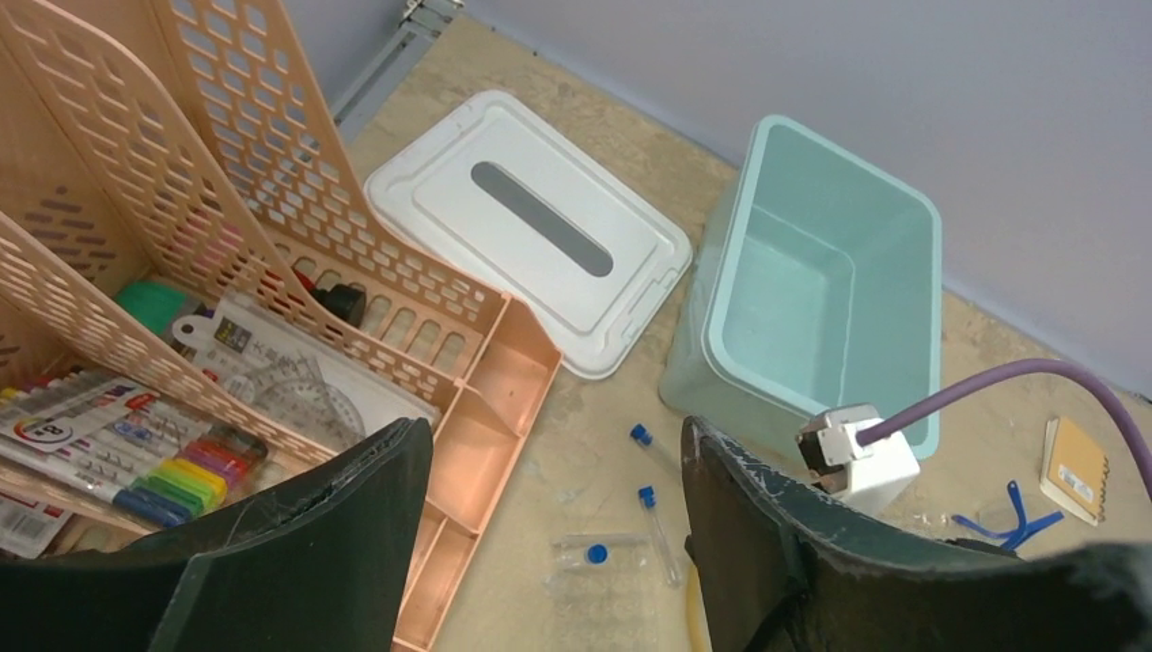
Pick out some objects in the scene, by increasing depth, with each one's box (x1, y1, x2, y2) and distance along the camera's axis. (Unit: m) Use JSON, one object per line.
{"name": "beige plastic organizer", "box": [0, 0, 561, 649], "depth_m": 0.275}
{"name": "marker pen pack", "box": [0, 371, 268, 527], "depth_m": 0.357}
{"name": "clear plastic protractor", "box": [251, 379, 364, 447], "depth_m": 0.432}
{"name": "black plastic part", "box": [310, 284, 367, 327], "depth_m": 0.456}
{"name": "clear plastic bottle", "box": [549, 534, 656, 651], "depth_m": 0.475}
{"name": "white plastic lid", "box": [365, 91, 691, 379], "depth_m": 0.573}
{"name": "light green plastic bin", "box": [660, 117, 941, 459], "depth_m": 0.677}
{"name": "tan notebook", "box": [1041, 417, 1109, 526], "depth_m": 0.693}

